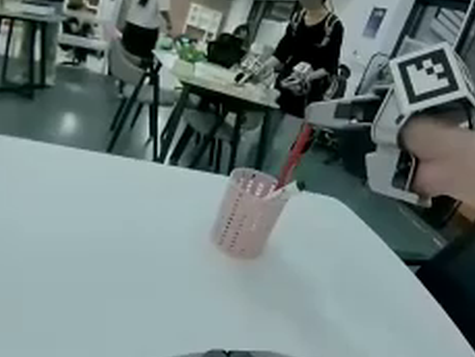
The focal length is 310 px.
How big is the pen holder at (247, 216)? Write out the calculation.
Physical span ≈ 12.5 cm
Edges: (226, 253), (265, 175)
Span in the image = √((265 - 226)² + (253 - 175)²) = 87 px
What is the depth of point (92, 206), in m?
0.420
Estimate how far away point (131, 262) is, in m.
0.358
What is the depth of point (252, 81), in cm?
193.3
